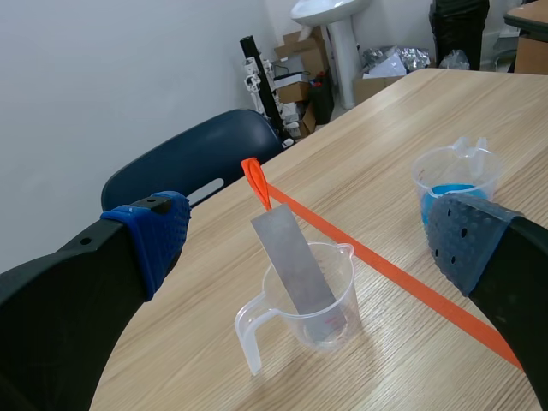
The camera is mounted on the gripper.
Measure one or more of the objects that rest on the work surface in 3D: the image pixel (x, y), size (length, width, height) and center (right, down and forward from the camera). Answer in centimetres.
1. clear plastic measuring cup: [330, 327], [12.8, 8.5, 8.8], [3.0, 10.8, 35.2] cm

